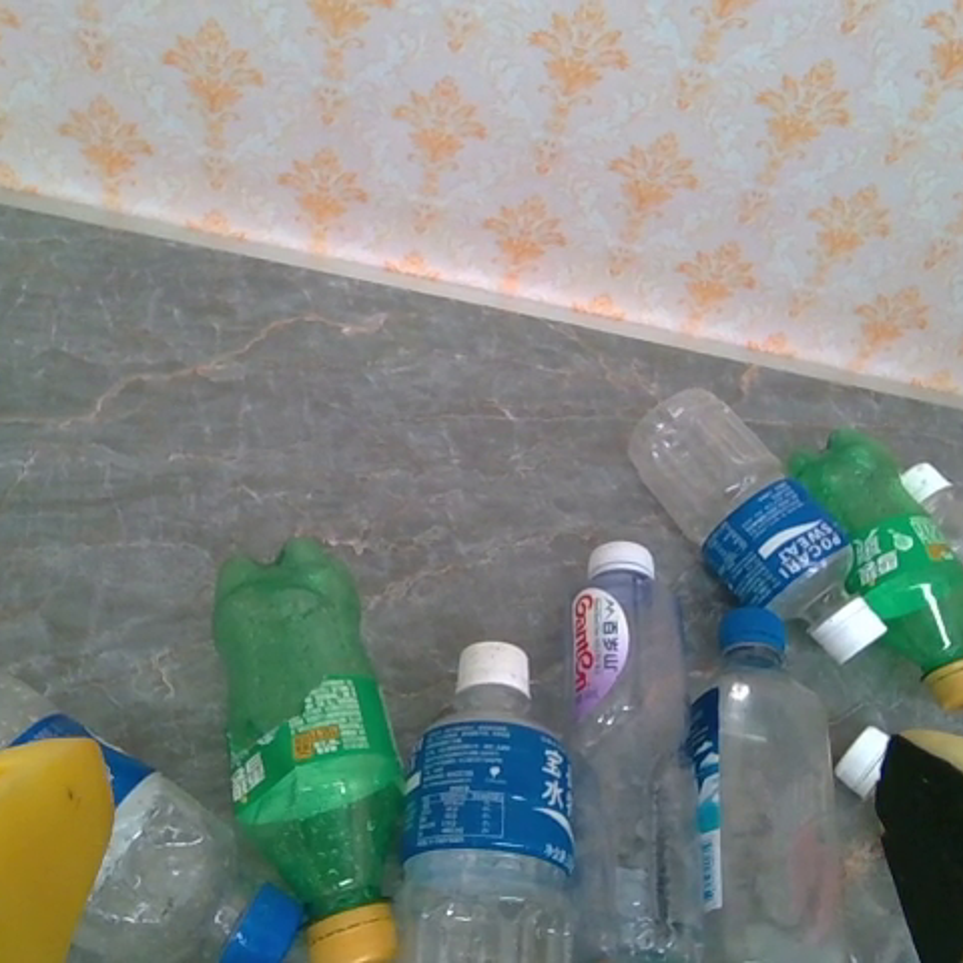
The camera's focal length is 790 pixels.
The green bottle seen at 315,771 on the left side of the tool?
Yes

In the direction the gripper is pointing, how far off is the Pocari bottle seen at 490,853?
Approx. 11.5 centimetres.

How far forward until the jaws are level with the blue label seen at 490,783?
Around 13.4 centimetres forward.

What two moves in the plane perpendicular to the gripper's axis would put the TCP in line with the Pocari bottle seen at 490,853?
It's 0.1 centimetres right and 15.5 centimetres down in the gripper's frame.

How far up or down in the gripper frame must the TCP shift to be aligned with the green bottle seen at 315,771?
In the gripper's own frame, the vertical correction needed to align with the green bottle seen at 315,771 is 13.4 centimetres down.

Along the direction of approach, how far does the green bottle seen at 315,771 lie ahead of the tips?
13.0 centimetres along the approach axis.

